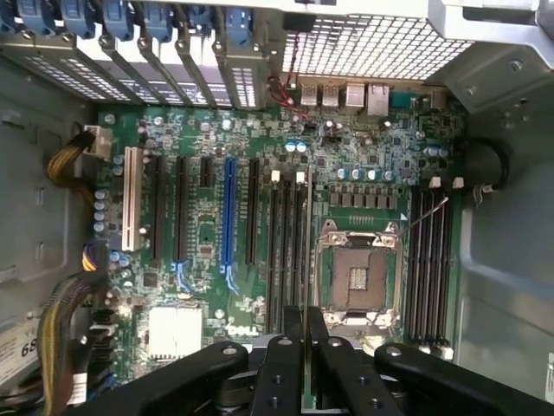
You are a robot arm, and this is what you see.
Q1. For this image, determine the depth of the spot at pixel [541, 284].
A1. Estimated at 21 cm.

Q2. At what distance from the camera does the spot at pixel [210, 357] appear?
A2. That's 10 cm.

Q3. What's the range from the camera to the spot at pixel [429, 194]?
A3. About 30 cm.

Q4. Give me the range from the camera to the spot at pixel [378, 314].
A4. Roughly 30 cm from the viewpoint.

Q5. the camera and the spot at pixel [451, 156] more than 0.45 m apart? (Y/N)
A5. N

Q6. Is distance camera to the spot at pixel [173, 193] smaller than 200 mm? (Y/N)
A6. N

